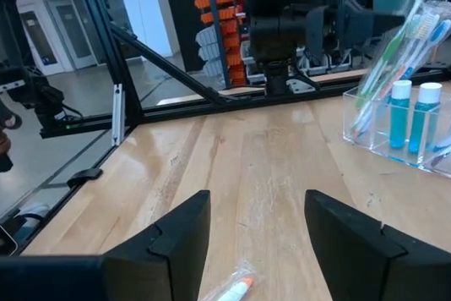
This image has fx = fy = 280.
Q1. Please say distance from gripper finger tip until the toothbrush at (448, 146). In m, please. A rough figure will do.
A1. roughly 0.33m

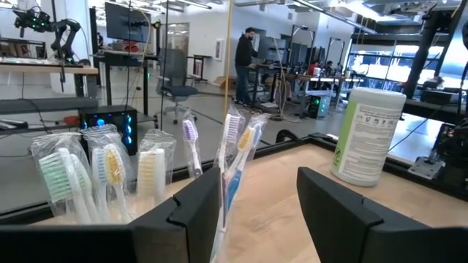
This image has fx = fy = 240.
Q2. Please say distance from gripper finger tip until the toothbrush at (55, 164). In m, please. A rough figure will do.
A2. roughly 0.12m

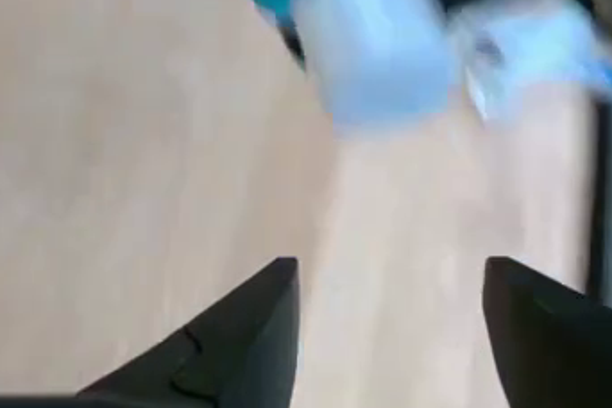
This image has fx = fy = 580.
Q3. Please say distance from gripper finger tip until the white container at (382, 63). In m, please. A rough figure will do.
A3. roughly 0.04m

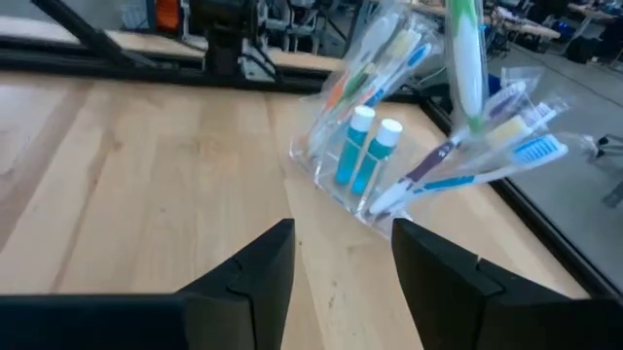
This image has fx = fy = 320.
Q4. Please say distance from gripper finger tip until the toothbrush at (543, 150). In m, please. A rough figure will do.
A4. roughly 0.19m

